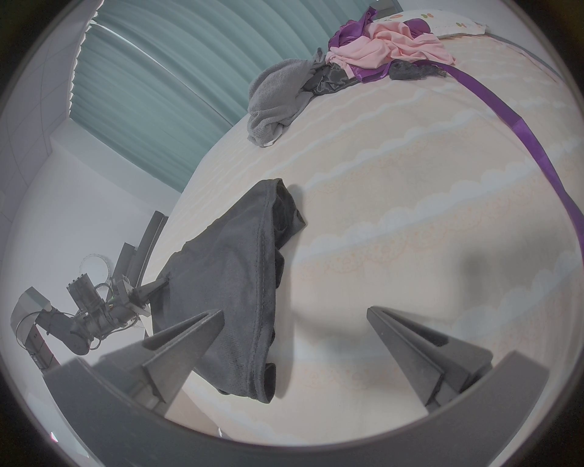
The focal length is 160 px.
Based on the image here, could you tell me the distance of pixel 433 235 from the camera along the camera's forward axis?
0.078m

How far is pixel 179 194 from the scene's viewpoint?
2263 millimetres

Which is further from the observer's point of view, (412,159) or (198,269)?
(198,269)

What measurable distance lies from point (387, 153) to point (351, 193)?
5.4cm

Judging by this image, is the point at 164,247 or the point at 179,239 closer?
the point at 179,239

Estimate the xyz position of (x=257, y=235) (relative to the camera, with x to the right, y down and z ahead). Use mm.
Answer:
(-30, 2, 136)

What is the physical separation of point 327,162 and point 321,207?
6.2cm

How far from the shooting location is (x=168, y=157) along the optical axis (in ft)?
5.535

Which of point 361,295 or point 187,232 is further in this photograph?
point 187,232

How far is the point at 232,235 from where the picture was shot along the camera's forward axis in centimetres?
16.2

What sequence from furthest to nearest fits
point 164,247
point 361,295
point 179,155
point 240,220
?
point 179,155 → point 164,247 → point 240,220 → point 361,295

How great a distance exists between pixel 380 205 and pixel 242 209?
0.456 ft

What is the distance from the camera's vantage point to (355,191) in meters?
0.129

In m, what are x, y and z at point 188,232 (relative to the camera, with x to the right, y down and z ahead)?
(-0.293, -0.004, 0.400)

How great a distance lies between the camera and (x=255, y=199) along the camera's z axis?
0.535ft

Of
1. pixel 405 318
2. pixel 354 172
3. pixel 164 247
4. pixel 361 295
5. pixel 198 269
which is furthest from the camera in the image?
pixel 164 247

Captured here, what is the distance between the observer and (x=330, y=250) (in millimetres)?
121

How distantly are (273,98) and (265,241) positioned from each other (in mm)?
320

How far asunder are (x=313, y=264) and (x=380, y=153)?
120 millimetres

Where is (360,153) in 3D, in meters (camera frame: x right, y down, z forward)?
(0.071, -0.083, 0.143)

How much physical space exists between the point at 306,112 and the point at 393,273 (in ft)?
1.128

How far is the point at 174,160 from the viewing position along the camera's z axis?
68.57 inches

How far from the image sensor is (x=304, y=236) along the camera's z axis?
14.2cm
